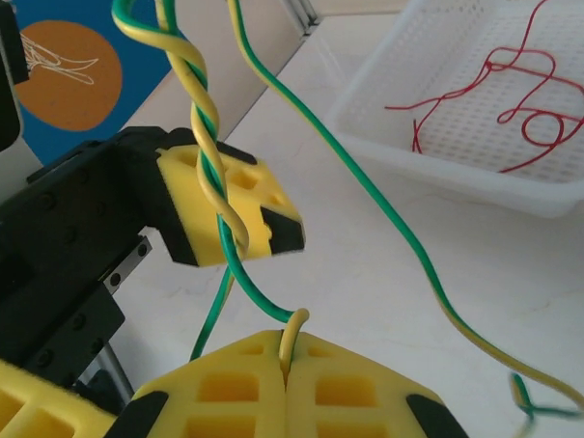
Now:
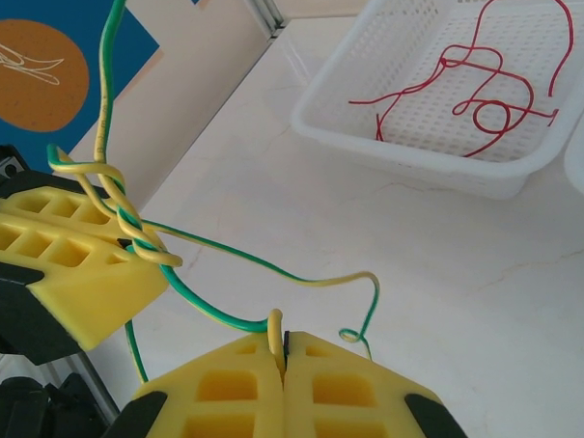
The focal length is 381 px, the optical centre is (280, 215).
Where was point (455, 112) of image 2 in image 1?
[500, 120]
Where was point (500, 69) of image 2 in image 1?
[552, 75]
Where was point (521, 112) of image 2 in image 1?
[576, 123]
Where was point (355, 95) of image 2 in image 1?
[392, 100]
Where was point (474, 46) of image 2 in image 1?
[523, 49]
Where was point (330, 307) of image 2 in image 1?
[360, 322]
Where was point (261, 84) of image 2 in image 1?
[292, 84]
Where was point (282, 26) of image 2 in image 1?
[315, 23]
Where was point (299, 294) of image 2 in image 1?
[328, 306]
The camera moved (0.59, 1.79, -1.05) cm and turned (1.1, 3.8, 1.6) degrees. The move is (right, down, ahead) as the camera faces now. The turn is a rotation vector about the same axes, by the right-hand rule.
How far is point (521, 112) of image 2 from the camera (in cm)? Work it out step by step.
In image 1: (576, 123)
Lens distortion: small
Without the rotation = (576, 123) rotated by (-1.1, -3.8, -1.6) degrees = (534, 127)
Parallax in y = 127 - 112 = 15 px
Pixels from centre = 127 - 215 = -88 px
Depth = (focal length × move down - pixels from centre × move ahead) / parallax = (381 × 1.79 - (-88) × (-1.05)) / 15 = (681.99 - 92.4) / 15 = 589.59 / 15 = 39.3 cm
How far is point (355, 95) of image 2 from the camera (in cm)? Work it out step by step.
In image 1: (392, 100)
Lens distortion: small
Without the rotation = (392, 100) rotated by (-1.1, -3.8, -1.6) degrees = (361, 107)
Parallax in y = 107 - 95 = 12 px
Pixels from centre = 107 - 215 = -108 px
Depth = (focal length × move down - pixels from centre × move ahead) / parallax = (381 × 1.79 - (-108) × (-1.05)) / 12 = (681.99 - 113.4) / 12 = 568.59 / 12 = 47.4 cm
